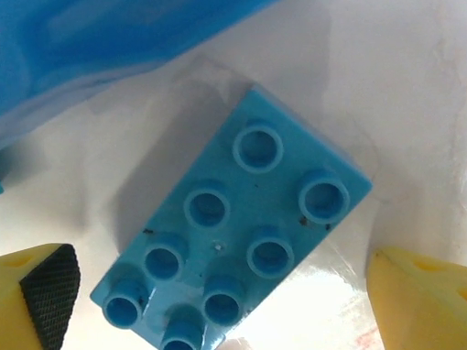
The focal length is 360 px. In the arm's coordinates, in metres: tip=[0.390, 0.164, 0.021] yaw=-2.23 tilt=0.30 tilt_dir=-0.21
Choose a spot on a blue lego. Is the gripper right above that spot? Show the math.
Blue lego: pixel (266, 191)
Going straight down, the gripper lands at: (222, 264)
Error right in the picture ~ 0.011 m
Error up in the picture ~ 0.025 m
Picture right, in the arm's axes = (cos(yaw), sin(yaw)) = (cos(-2.23), sin(-2.23)) = (-0.612, -0.790)
Picture up, in the arm's axes = (-sin(yaw), cos(yaw)) = (0.790, -0.612)
Move = error right * picture right + error up * picture up = 0.011 * (-0.612, -0.790) + 0.025 * (0.790, -0.612) = (0.013, -0.024) m
Goal = tip + move = (0.390, 0.164) + (0.013, -0.024) = (0.403, 0.140) m
Length of the move = sqrt(0.013**2 + (-0.024)**2) = 0.027 m
Lined up (within 0.02 m)? 0.027 >= 0.02, so no
